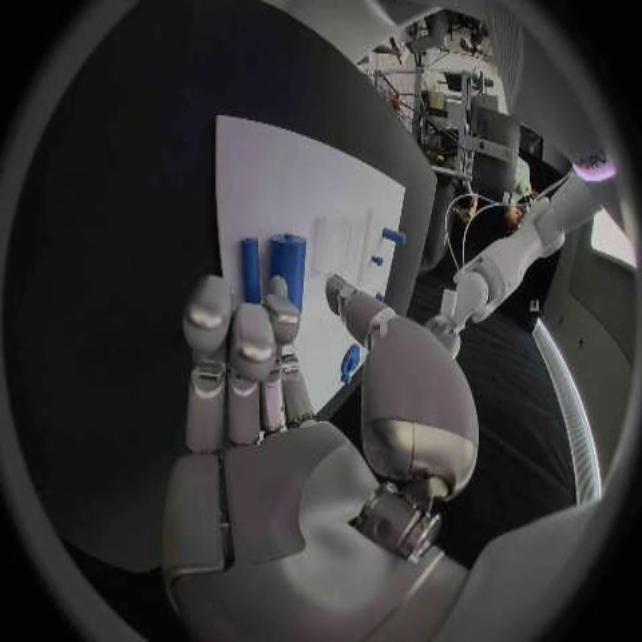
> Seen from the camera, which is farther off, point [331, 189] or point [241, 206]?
Point [331, 189].
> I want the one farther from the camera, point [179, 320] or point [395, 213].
Point [395, 213].
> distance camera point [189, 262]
117 millimetres.
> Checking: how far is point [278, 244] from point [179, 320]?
102 millimetres.
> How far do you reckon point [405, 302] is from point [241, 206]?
718 millimetres.
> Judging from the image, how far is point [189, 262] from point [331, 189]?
165 millimetres.
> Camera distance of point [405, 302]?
697 millimetres.
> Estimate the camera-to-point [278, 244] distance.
147 millimetres.
